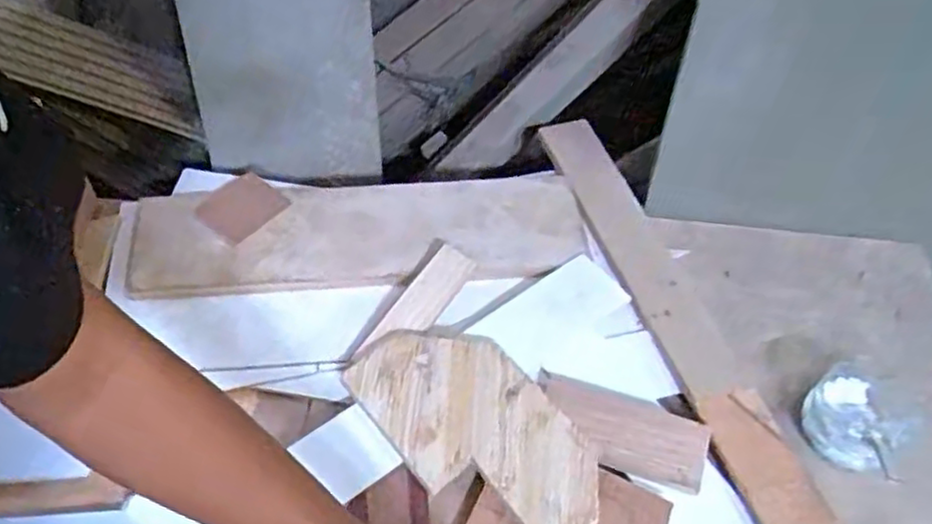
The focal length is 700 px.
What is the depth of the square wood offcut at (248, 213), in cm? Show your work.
Opposite edges: (211, 231), (273, 185)
Actual size ~ 8.6 cm
Size in pixels = sqrt((273 - 211)**2 + (231 - 185)**2) = 77 px
Distance = focal length * actual size / size in pixels = 700 * 8.6 / 77 = 78.2 cm
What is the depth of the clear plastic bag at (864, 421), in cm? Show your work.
Opposite edges: (803, 398), (909, 442)
Actual size ~ 10.3 cm
Size in pixels = sqrt((909 - 803)**2 + (442 - 398)**2) = 115 px
Distance = focal length * actual size / size in pixels = 700 * 10.3 / 115 = 62.7 cm
